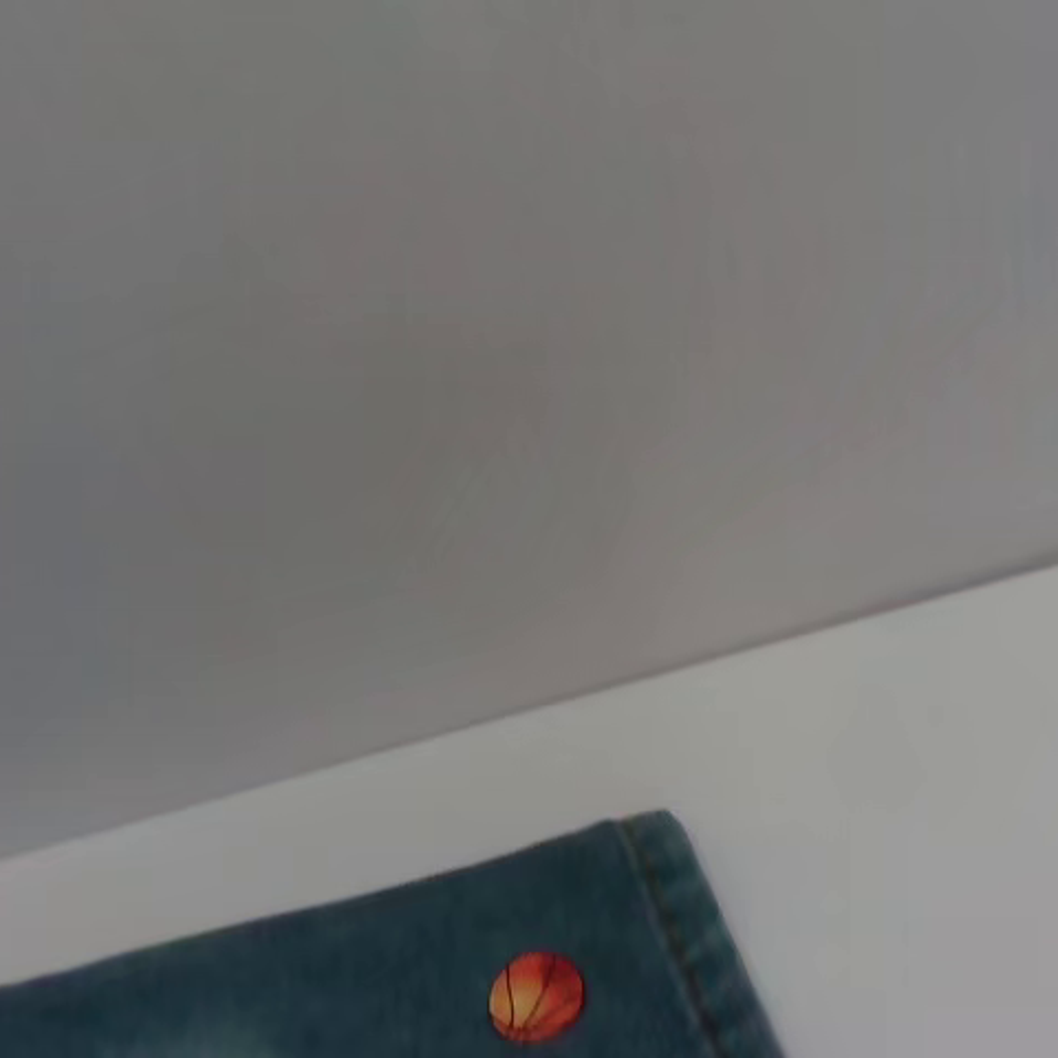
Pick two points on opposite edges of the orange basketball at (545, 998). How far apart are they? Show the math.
Real size ≈ 2.8 cm
Opposite edges: (490, 998), (585, 998)
Size in pixels = 585 − 490 = 95 px
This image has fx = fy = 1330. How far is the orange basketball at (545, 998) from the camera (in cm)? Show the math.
Distance from the camera = focal length × real size / size in pixels = 1330 × 2.8 / 95 = 39.2 cm
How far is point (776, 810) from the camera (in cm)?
41.8
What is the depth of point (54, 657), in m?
0.437
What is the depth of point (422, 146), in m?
0.346
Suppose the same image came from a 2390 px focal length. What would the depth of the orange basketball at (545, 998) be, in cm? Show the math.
Distance from the camera = focal length × real size / size in pixels = 2390 × 2.8 / 95 = 70.4 cm
